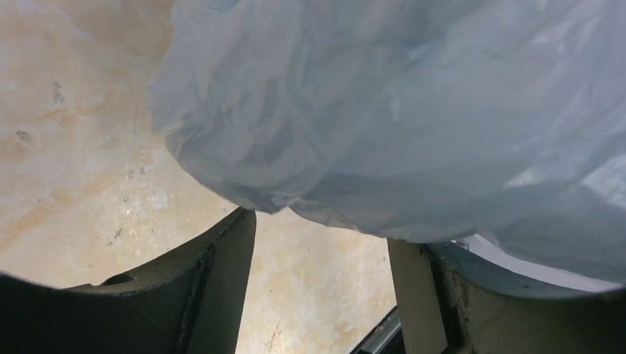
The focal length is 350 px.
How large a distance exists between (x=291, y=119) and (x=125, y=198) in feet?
0.496

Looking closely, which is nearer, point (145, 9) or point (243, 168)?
point (243, 168)

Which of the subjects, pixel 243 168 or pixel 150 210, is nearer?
pixel 243 168

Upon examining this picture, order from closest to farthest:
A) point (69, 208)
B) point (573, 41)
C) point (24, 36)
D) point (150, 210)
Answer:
point (573, 41)
point (24, 36)
point (69, 208)
point (150, 210)

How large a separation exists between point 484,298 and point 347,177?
1.82 inches

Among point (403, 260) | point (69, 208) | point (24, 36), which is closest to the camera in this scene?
point (403, 260)

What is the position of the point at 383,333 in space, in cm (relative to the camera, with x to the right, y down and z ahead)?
(9.8, 21.7, 47.8)

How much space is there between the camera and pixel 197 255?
0.303 feet

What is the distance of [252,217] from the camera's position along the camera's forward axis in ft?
0.470

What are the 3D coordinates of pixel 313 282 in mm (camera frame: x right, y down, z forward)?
(0, 105, 346)

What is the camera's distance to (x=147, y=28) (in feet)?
0.667

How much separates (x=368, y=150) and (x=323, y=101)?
0.018 meters

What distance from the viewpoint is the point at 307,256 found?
335 millimetres

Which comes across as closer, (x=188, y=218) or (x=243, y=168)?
(x=243, y=168)

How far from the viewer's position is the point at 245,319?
0.284m

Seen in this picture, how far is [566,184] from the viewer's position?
0.307ft

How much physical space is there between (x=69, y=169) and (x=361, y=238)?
0.304 metres

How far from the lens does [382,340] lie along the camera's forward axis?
0.477 m

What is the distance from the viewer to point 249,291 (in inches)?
11.14

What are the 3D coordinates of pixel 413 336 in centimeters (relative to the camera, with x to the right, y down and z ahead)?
(3.1, 4.9, 10.7)

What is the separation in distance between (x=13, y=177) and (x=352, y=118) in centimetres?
16.9

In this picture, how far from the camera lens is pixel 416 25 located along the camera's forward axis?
8.7 centimetres
